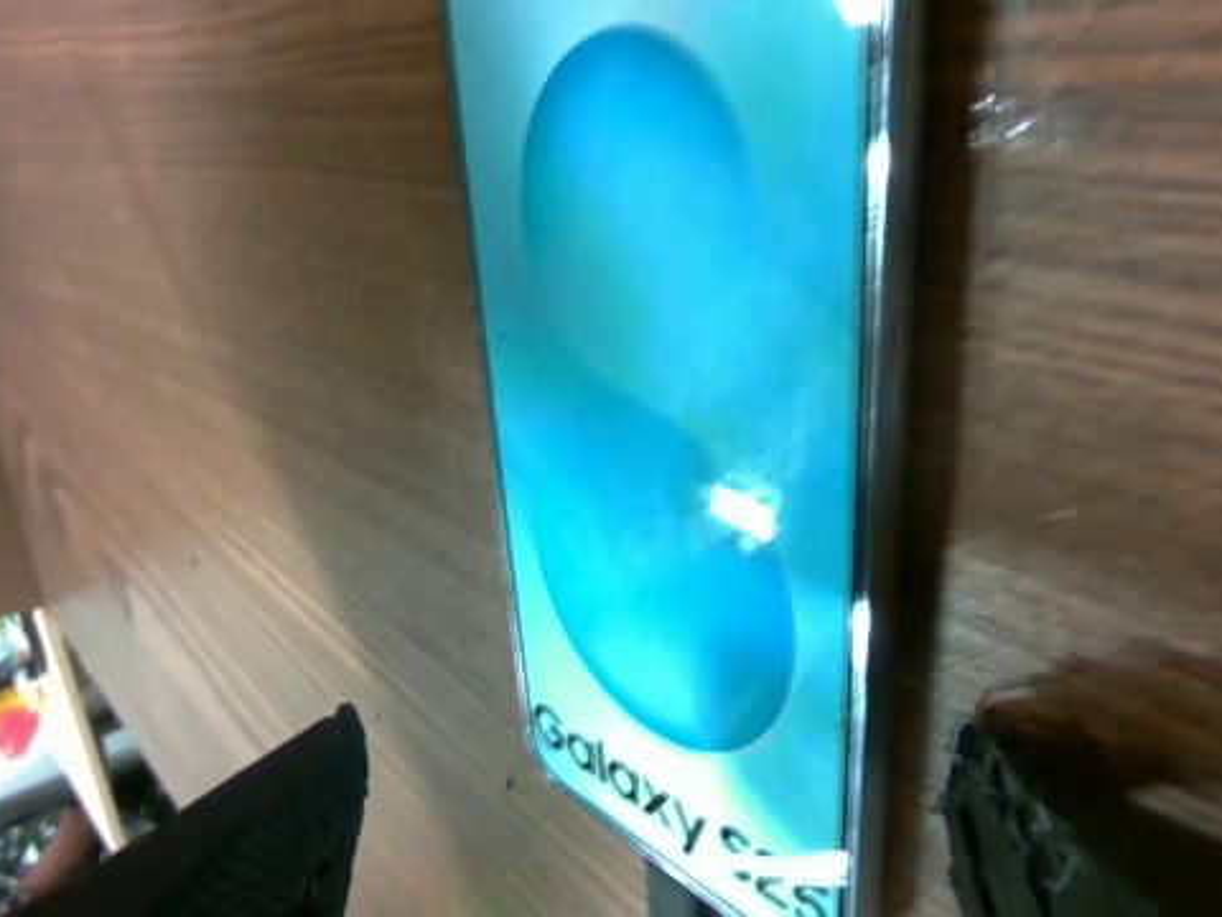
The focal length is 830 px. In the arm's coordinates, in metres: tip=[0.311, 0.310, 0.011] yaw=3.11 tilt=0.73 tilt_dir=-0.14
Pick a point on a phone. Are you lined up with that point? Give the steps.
Phone: at (683, 131)
Spot straight below the gripper: (739, 699)
Error right in the image ≈ -0.009 m
Error up in the image ≈ 0.067 m
Image right, in the arm's axes = (cos(yaw), sin(yaw)) = (cos(3.11), sin(3.11)) = (-1.000, 0.032)
Image up, in the arm's axes = (-sin(yaw), cos(yaw)) = (-0.032, -1.000)
Move = error right × image right + error up × image up = -0.009 × (-1.000, 0.032) + 0.067 × (-0.032, -1.000) = (0.007, -0.067) m
Target = tip + move = (0.311, 0.310) + (0.007, -0.067) = (0.318, 0.243) m
Distance to move = √(0.007² + (-0.067)²) = 0.067 m
Lined up (within 0.02 m)? 0.067 ≥ 0.02, so no
